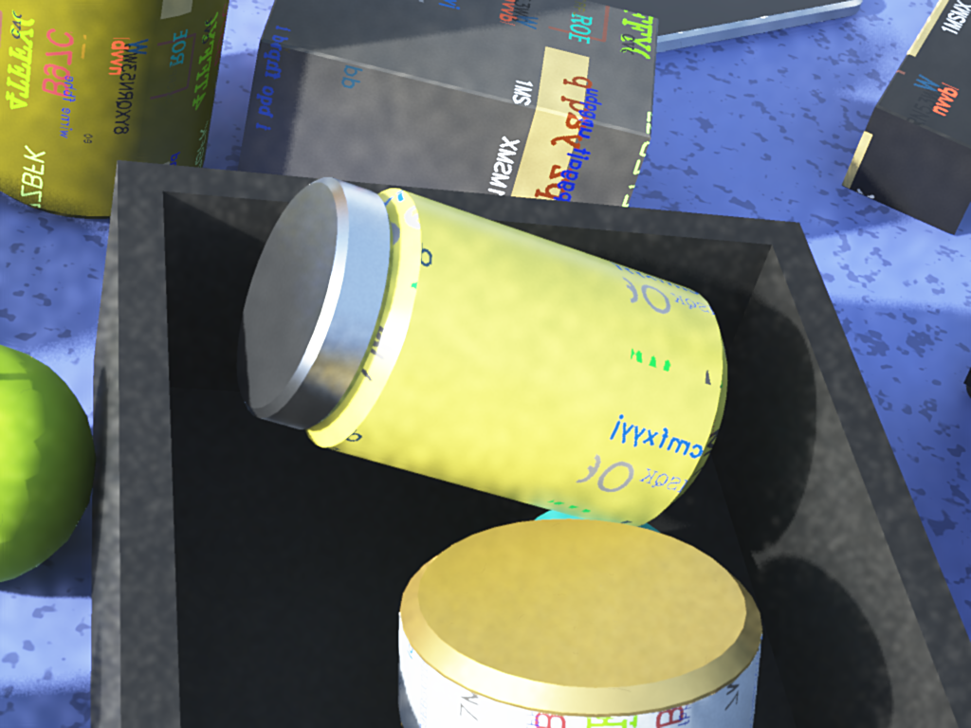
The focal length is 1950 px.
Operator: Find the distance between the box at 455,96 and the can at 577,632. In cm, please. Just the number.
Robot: 23.2
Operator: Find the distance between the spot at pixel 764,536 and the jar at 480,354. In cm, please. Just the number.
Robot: 13.0
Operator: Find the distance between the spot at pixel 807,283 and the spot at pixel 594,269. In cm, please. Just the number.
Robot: 8.6
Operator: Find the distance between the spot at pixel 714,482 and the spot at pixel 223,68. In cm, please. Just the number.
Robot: 24.4
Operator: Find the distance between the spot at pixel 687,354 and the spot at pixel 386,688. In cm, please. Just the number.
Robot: 11.7
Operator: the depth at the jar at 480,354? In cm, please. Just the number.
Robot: 47.0
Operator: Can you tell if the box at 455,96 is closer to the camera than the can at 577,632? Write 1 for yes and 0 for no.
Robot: 0
